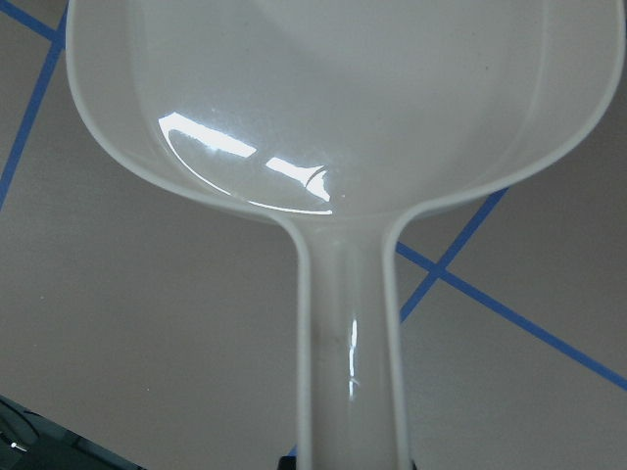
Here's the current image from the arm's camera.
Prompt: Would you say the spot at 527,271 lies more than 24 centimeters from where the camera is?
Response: yes

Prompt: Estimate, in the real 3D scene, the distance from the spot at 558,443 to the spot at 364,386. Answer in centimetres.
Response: 45.7 centimeters

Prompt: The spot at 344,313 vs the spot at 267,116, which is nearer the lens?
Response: the spot at 344,313

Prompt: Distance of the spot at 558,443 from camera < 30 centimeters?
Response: no

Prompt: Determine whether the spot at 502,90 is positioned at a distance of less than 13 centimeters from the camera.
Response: no

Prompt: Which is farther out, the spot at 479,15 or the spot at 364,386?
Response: the spot at 479,15

